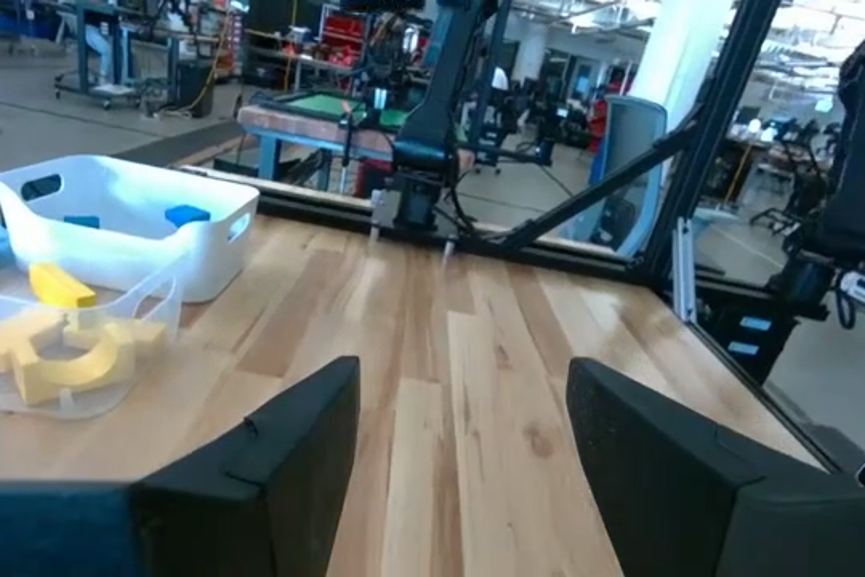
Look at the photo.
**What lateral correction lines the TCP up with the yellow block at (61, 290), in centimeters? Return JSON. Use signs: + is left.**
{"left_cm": 27.3}

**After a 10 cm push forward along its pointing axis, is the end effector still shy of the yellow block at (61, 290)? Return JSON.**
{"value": true}

